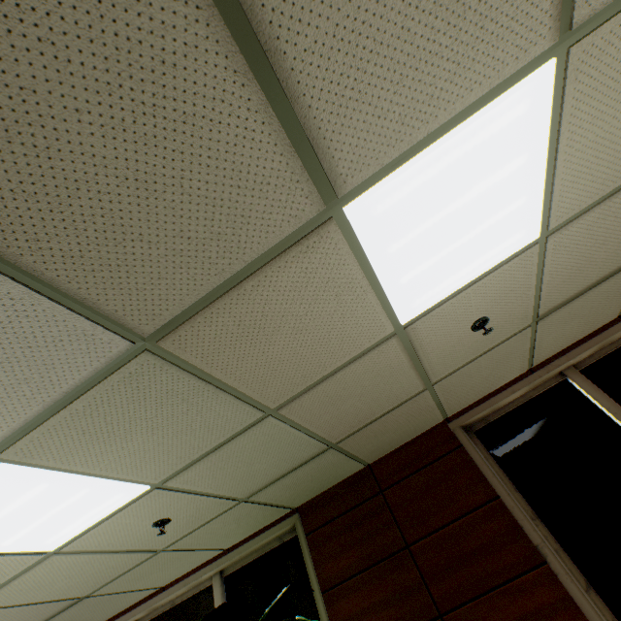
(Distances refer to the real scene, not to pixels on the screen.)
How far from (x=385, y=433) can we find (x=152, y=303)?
2.56 metres

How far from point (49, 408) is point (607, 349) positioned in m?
4.59

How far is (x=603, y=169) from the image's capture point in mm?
1637

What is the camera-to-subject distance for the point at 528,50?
3.61ft

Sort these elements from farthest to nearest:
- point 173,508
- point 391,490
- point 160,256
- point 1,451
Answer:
point 391,490 > point 173,508 > point 1,451 > point 160,256

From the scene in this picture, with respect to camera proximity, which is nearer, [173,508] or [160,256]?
[160,256]

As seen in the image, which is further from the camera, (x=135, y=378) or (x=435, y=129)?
(x=135, y=378)

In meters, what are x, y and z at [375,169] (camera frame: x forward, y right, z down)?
(1.20, 0.25, -0.54)

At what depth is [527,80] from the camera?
46.1 inches

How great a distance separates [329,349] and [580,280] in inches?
81.3

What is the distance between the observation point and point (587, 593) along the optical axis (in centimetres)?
242

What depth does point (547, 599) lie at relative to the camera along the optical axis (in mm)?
2389

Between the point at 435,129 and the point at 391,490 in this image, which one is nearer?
the point at 435,129

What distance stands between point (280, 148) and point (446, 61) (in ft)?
2.05

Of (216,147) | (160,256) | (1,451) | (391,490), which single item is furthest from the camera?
(391,490)

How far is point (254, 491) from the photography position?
2857 mm

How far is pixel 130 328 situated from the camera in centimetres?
128

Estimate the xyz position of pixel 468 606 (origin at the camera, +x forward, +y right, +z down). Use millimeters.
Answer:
(2561, 1300, 2445)

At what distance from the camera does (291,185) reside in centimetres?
113

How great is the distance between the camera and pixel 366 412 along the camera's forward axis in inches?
102

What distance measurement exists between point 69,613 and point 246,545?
75.2 inches

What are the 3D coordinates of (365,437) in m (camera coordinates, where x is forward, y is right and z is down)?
(2.92, 0.52, 1.19)

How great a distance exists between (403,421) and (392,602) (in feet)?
5.16
